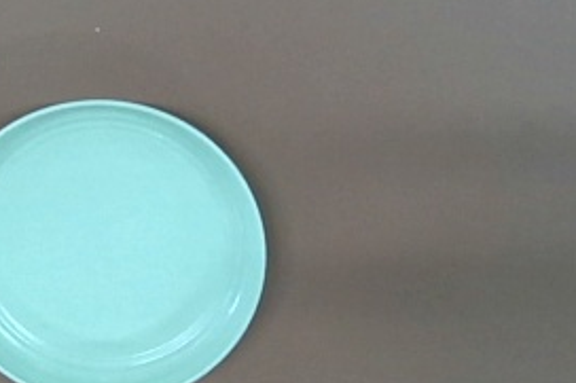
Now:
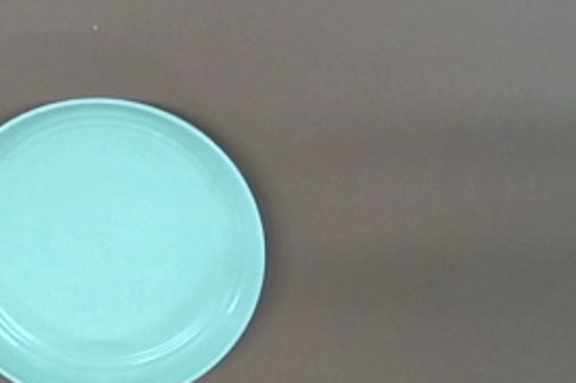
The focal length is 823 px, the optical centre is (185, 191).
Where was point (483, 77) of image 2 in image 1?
[483, 79]
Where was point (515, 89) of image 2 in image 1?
[514, 92]
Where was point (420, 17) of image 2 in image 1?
[419, 20]
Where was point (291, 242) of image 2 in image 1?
[291, 243]
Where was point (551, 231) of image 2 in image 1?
[550, 232]
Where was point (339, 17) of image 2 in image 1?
[340, 20]
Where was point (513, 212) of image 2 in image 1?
[512, 214]
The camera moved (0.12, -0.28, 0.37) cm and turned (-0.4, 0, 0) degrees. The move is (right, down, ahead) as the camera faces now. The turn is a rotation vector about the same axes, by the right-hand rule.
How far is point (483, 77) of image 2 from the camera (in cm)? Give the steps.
In image 1: (483, 79)
Lens distortion: small
Corrected for the turn = (483, 79) rotated by (0.4, 0, 0) degrees = (483, 73)
Disparity in y = 73 - 77 = -4 px, too small to triangulate
Depth by eye ≈ 48.8 cm
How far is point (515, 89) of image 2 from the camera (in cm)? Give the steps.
In image 1: (514, 92)
Lens distortion: small
Corrected for the turn = (514, 92) rotated by (0.4, 0, 0) degrees = (514, 86)
Disparity in y = 86 - 89 = -3 px, too small to triangulate
Depth by eye ≈ 49.1 cm
